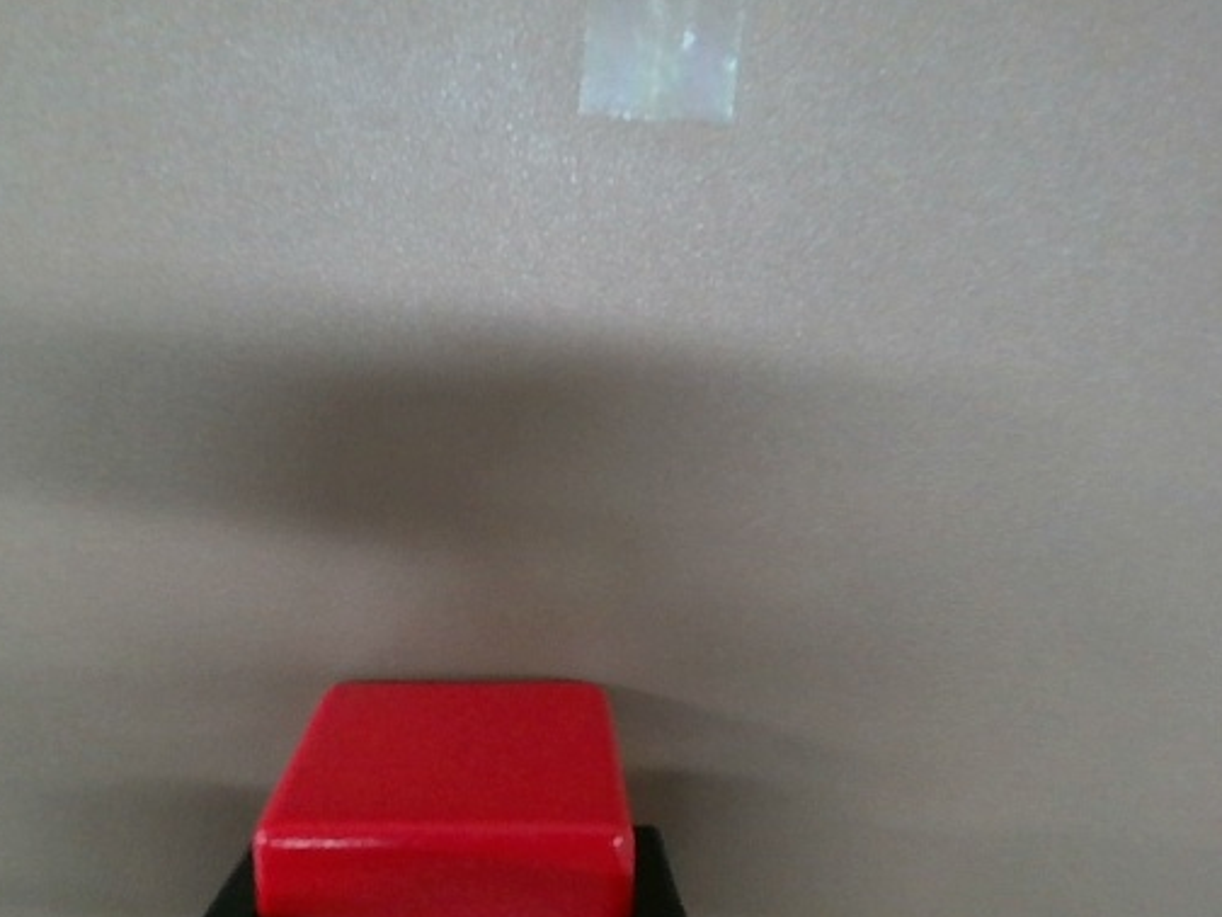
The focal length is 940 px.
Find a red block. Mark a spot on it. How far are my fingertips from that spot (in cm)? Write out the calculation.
Where the fingertips would meet: at (457, 875), depth ~ 16.4 cm
Red block: at (447, 830), depth ~ 12.4 cm
Forward = object depth - fingertip depth = 12.4 - 16.4 = -4.0 cm
Right of the fingertips ~ 0.1 cm
Down from the fingertips ~ -2.1 cm
Distance = sqrt(forward**2 + right**2 + down**2) = sqrt((-4.0)**2 + 0.1**2 + (-2.1)**2) = 4.5 cm
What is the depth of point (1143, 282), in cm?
14.9
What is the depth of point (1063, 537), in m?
0.159
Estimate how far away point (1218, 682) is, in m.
0.166
